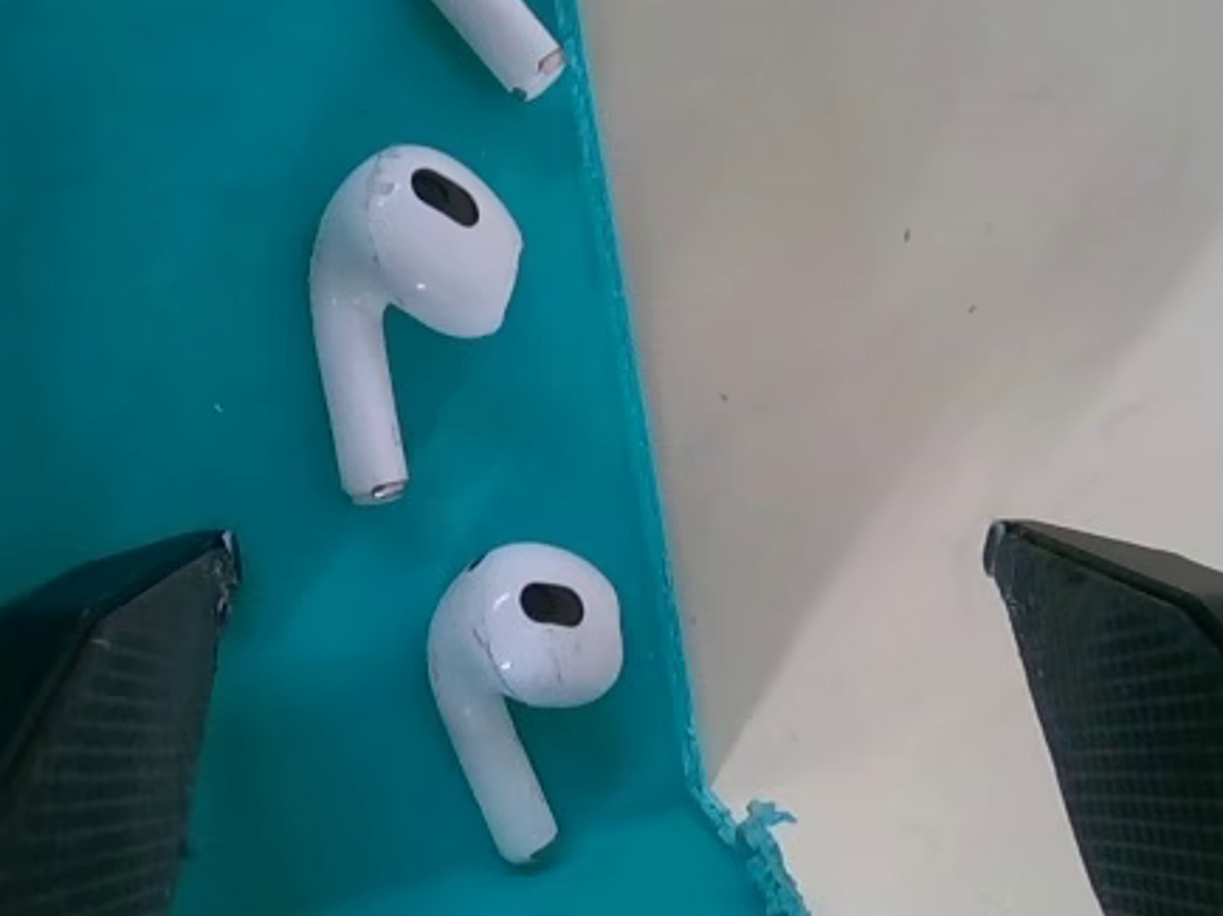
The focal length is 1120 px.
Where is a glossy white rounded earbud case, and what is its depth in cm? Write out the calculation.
Pixel: (525, 627)
Endpoints: (470, 789), (563, 550)
Apparent size = √((563 − 470)² + (789 − 550)²) = 256 px
Physical size ≈ 2.8 cm
Depth = focal length × physical size / apparent size = 1120 × 2.8 / 256 = 12.2 cm
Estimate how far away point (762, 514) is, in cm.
13.5
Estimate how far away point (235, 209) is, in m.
0.115
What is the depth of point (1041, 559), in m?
0.095
